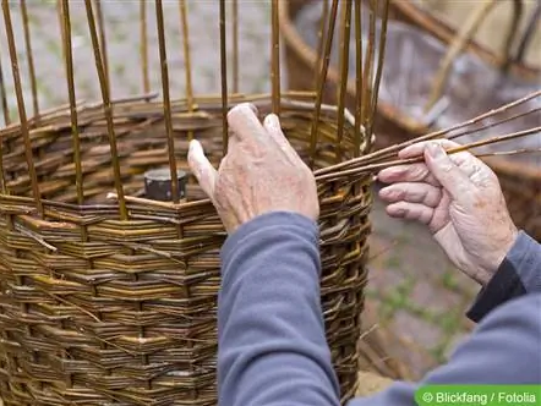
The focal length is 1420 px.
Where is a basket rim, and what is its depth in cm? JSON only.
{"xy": [147, 110], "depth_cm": 180.3}
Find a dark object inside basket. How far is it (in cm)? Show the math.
Position in the image: (164, 184)
Edge pixels: (143, 185), (185, 184)
Size in the image = √((185 − 143)² + (185 − 184)²) = 42 px
Real size ≈ 5.0 cm
Distance from the camera = focal length × real size / size in the image = 1420 × 5.0 / 42 = 169.0 cm
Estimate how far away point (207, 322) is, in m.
1.44
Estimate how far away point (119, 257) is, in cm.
139.8
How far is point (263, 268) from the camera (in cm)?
121.0
